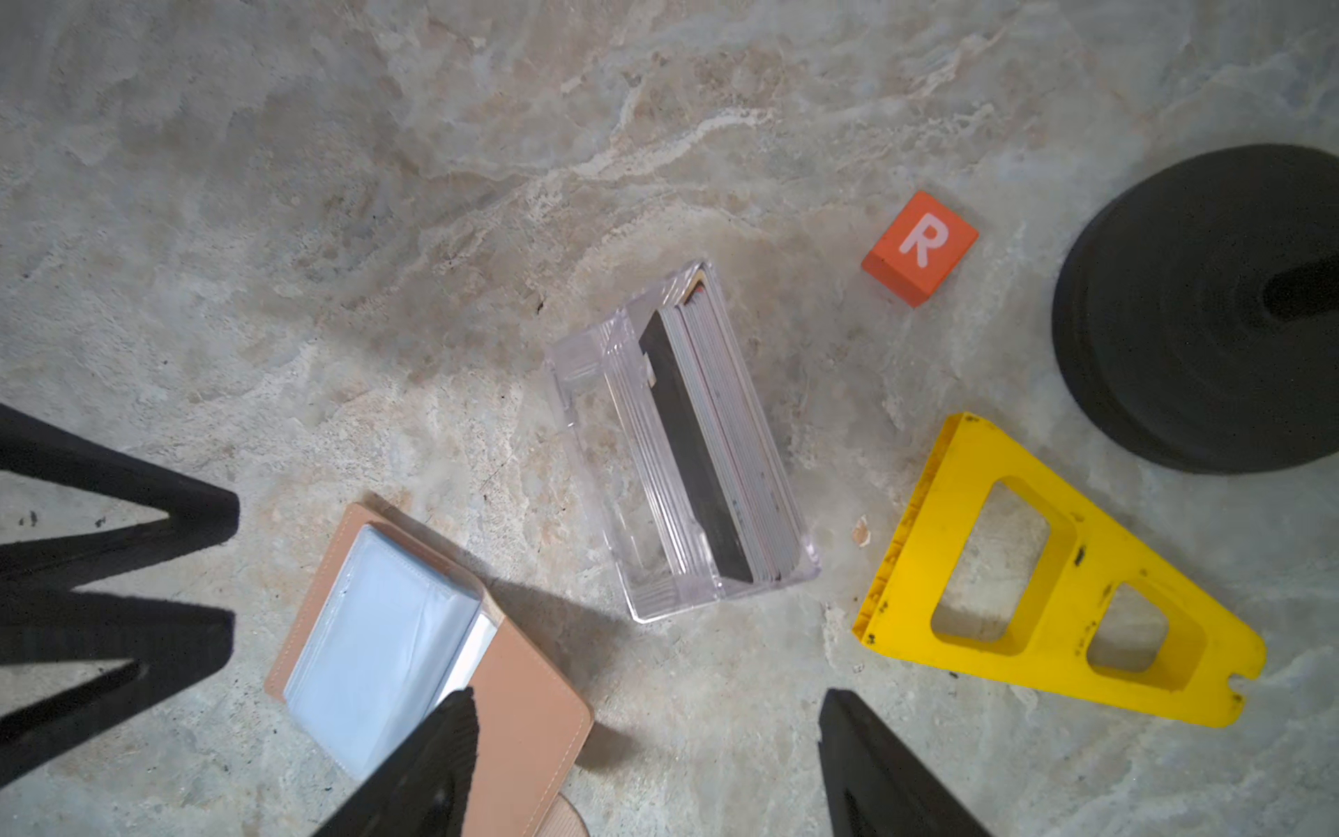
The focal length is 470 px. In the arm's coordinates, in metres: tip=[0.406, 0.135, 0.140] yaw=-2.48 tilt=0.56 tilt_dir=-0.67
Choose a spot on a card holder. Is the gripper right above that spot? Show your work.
Card holder: at (522, 717)
Spot straight below the gripper: (679, 595)
Offset right in the image ≈ -0.068 m
Offset up in the image ≈ -0.048 m
Image right, in the arm's axes = (cos(yaw), sin(yaw)) = (cos(-2.48), sin(-2.48)) = (-0.789, -0.614)
Image up, in the arm's axes = (-sin(yaw), cos(yaw)) = (0.614, -0.789)
Move = offset right × image right + offset up × image up = -0.068 × (-0.789, -0.614) + (-0.048) × (0.614, -0.789) = (0.024, 0.080) m
Target = tip + move = (0.406, 0.135) + (0.024, 0.080) = (0.430, 0.215) m
Length of the move = √(0.024² + 0.080²) = 0.084 m
Lined up (within 0.02 m)? 0.084 ≥ 0.02, so no
